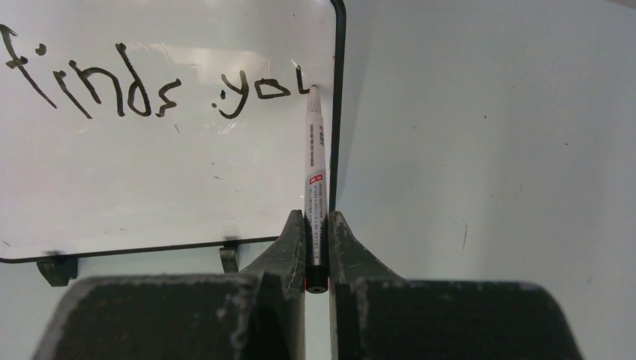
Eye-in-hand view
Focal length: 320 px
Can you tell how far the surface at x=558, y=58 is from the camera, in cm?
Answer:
36.0 centimeters
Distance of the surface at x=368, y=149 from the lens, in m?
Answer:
0.332 meters
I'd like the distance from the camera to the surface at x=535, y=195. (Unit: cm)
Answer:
33.5 centimeters
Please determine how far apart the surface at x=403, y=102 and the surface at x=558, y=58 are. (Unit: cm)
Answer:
19.0 centimeters
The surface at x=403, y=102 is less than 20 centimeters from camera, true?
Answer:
No
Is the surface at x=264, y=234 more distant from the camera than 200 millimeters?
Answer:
Yes
